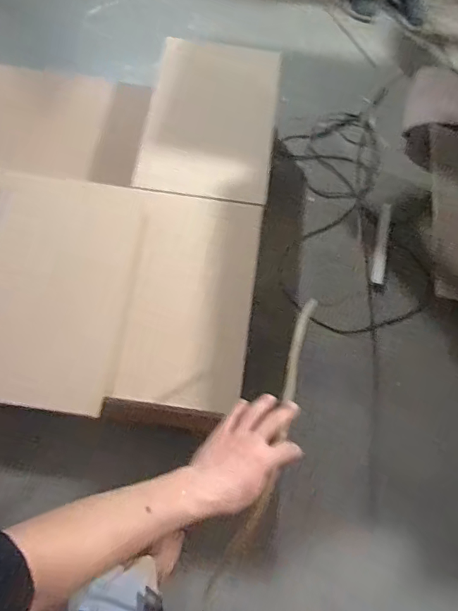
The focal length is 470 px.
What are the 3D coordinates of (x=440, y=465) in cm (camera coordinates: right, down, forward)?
(72.5, 54.5, 165.1)

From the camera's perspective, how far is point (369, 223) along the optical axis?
1634 mm

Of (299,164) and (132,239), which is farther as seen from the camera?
(299,164)

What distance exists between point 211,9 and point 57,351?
1.606 metres

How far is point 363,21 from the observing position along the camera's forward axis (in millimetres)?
1974

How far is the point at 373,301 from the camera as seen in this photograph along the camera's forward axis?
1.601m

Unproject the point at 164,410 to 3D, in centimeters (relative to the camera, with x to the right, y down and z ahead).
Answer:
(-16.0, 25.7, 116.7)

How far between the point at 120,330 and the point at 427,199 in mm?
1136

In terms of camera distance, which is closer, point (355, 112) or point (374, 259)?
point (374, 259)

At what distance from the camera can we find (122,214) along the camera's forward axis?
117.8cm

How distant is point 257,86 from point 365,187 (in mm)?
565

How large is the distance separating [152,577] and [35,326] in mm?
620

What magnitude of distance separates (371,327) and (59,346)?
3.297ft

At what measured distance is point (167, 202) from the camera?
1180 mm

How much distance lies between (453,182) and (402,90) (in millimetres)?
506

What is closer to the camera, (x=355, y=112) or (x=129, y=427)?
(x=129, y=427)

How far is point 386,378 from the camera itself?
161.2 centimetres

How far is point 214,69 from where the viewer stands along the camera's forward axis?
4.378ft

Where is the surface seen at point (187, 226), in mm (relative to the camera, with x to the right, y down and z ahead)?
(-108, -205, 1203)

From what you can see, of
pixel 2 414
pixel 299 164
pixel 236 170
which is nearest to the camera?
pixel 2 414

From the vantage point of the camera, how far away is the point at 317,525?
1.443 m

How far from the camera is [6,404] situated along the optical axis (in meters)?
1.125

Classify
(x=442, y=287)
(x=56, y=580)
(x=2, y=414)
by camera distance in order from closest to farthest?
(x=56, y=580) → (x=2, y=414) → (x=442, y=287)
